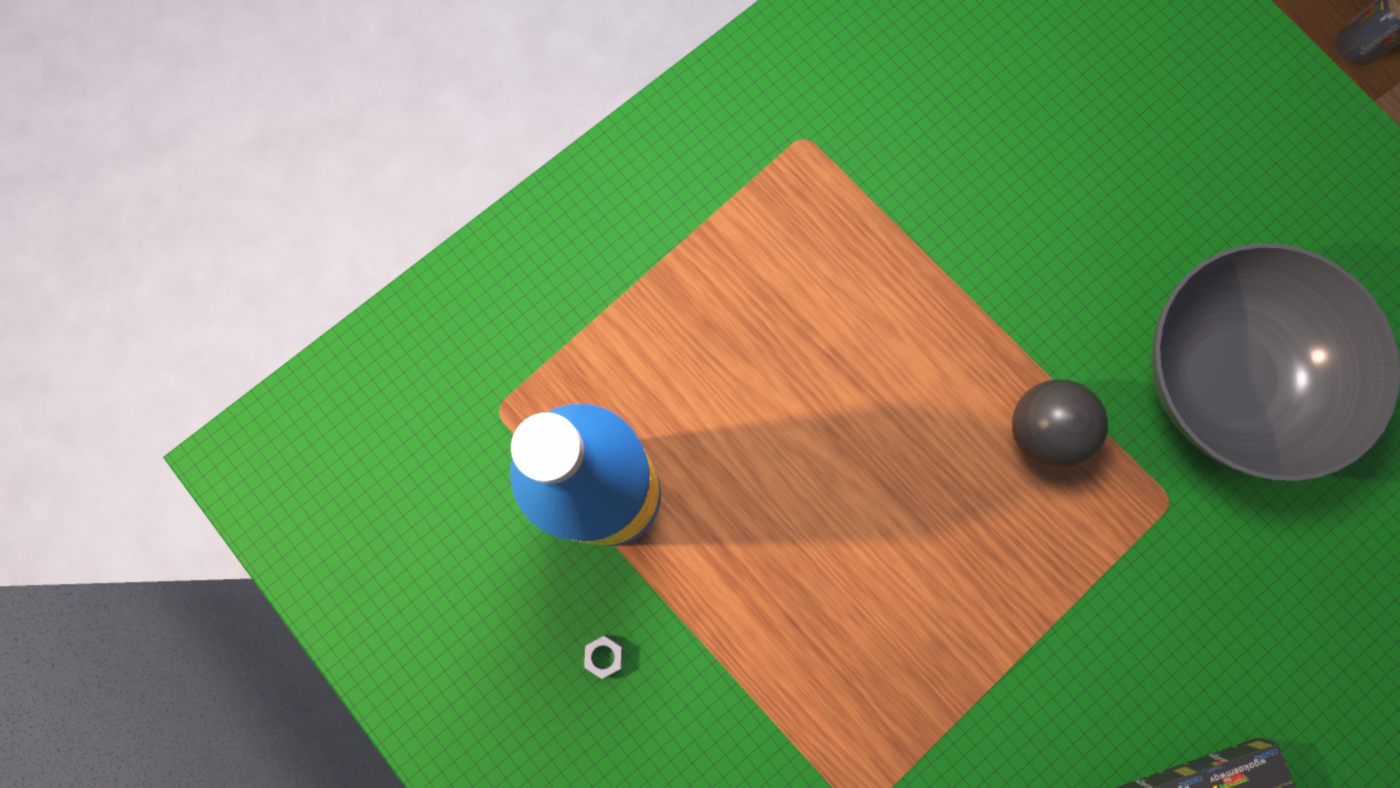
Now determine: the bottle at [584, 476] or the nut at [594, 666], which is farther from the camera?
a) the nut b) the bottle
a
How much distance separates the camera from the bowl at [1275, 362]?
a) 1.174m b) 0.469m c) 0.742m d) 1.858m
c
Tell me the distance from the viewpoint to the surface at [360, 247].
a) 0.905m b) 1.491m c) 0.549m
b
